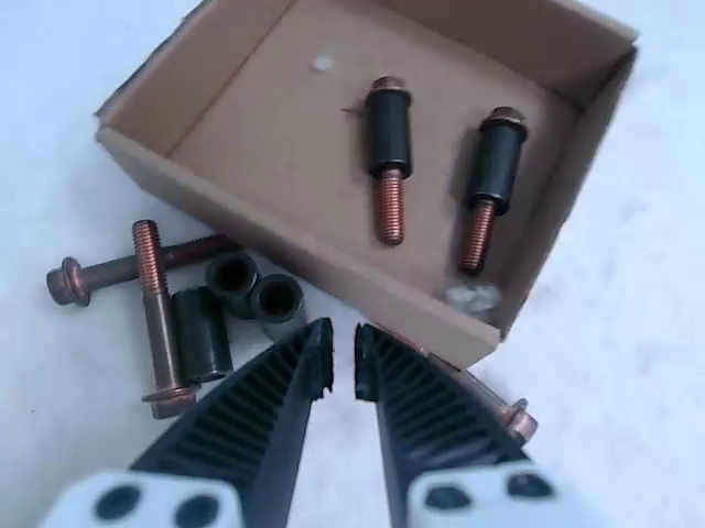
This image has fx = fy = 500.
Q1. Of the spot at (652, 248) and the spot at (182, 314), which one is farther from the camera?
A1. the spot at (652, 248)

Q2. Which of these two is further from the camera: the spot at (572, 143), the spot at (49, 370)?
A2. the spot at (572, 143)

Q3. Which is the more faraway one, the spot at (324, 206) or the spot at (191, 452)?
A3. the spot at (324, 206)

Q4. Please tell me the depth of the spot at (257, 385) as seen from the camera. In cm, please. Roughly is fine.
A4. 11 cm

